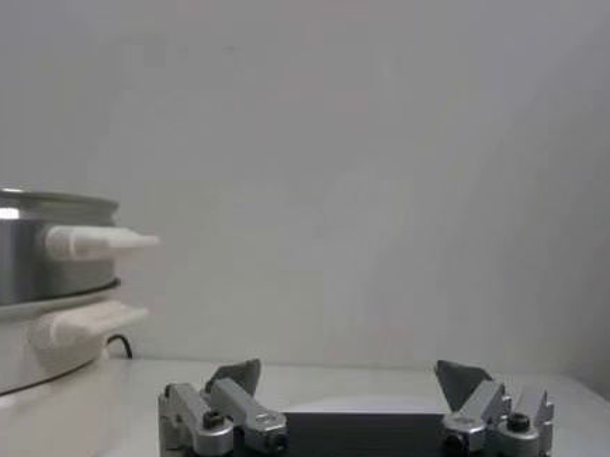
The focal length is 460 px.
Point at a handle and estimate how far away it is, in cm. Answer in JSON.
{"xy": [75, 243], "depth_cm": 30.5}
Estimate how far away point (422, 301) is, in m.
0.653
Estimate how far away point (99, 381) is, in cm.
37.8
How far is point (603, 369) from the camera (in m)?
0.640
